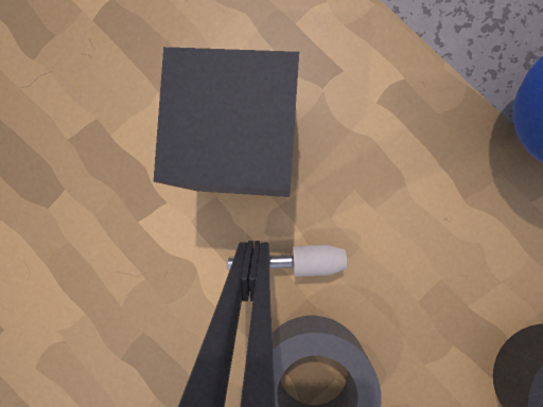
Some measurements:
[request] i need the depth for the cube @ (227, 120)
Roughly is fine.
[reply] approx. 0.09 meters
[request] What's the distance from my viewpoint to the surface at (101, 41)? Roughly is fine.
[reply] approx. 0.14 meters
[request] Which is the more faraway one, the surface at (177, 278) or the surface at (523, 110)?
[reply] the surface at (177, 278)
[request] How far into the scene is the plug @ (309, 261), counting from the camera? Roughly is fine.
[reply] approx. 0.12 meters
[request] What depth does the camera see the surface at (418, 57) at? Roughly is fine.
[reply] approx. 0.13 meters
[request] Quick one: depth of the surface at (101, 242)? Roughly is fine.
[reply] approx. 0.14 meters
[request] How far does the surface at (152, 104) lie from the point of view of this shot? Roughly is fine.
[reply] approx. 0.14 meters
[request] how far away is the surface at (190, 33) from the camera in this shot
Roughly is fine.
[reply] approx. 0.14 meters
